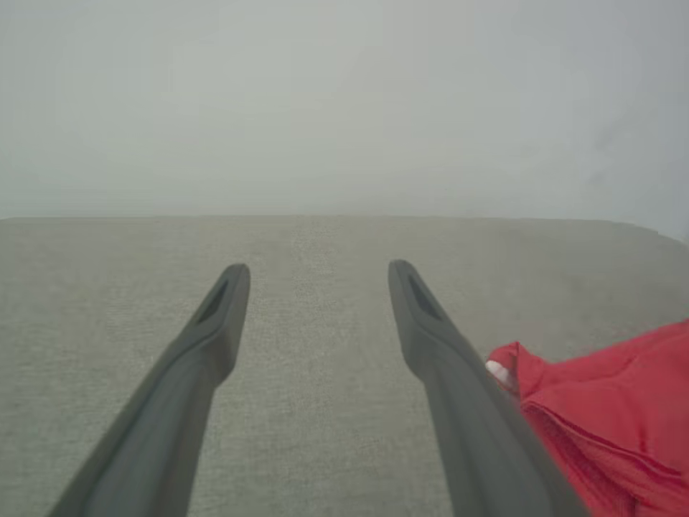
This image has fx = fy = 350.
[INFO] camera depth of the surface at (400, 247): 16 in
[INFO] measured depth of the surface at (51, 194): 21 in
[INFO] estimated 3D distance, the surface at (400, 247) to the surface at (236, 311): 13 in
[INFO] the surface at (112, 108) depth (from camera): 19 in
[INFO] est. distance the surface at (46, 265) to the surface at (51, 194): 13 in
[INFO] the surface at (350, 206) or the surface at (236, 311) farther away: the surface at (350, 206)
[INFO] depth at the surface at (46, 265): 12 in
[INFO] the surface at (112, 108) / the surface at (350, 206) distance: 16 in
